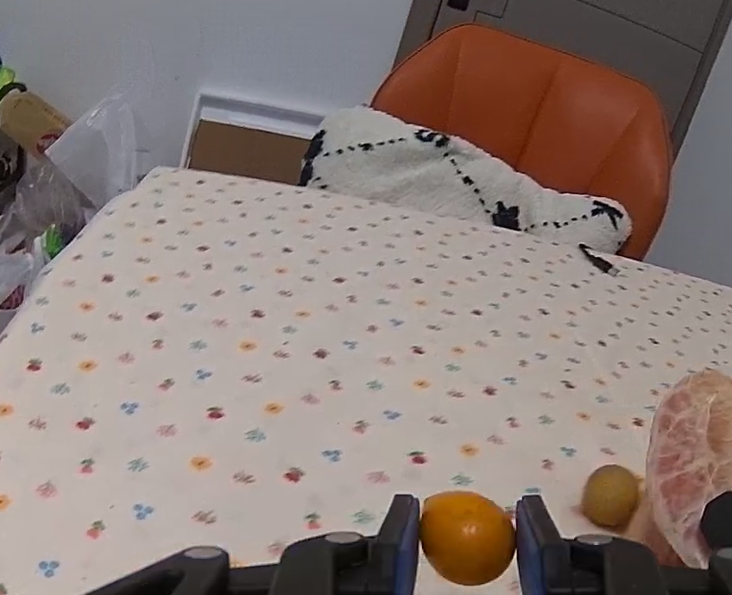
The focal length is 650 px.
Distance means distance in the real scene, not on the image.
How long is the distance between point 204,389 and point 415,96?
2.484 feet

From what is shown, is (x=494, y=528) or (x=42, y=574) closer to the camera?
(x=494, y=528)

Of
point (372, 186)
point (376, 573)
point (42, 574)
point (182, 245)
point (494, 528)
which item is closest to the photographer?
point (376, 573)

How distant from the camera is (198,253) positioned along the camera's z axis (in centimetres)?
38.3

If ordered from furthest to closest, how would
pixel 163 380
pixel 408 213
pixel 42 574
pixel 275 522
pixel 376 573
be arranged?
1. pixel 408 213
2. pixel 163 380
3. pixel 275 522
4. pixel 42 574
5. pixel 376 573

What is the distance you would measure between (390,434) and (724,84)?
1.714 m

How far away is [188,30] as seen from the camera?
5.029 feet

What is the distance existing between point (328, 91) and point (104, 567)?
5.198ft

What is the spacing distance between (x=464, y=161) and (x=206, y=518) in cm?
73.7

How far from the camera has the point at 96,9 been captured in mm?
1479

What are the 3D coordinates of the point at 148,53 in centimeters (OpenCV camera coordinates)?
(-58.9, -64.3, 155.1)

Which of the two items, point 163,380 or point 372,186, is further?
point 372,186

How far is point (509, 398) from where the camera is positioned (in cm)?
32.1

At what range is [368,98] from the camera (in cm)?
165.1

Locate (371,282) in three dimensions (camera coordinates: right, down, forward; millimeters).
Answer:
(3, -9, 399)

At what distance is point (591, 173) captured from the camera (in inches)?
36.44

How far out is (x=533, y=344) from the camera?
37.9cm

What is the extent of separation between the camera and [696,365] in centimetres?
40.6

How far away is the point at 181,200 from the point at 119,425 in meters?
0.239

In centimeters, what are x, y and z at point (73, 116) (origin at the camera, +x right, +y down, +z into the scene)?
(-81.8, -50.6, 160.1)

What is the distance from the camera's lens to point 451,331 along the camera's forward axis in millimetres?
368

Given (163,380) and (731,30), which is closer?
(163,380)

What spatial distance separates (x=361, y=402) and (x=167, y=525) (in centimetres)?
11.3
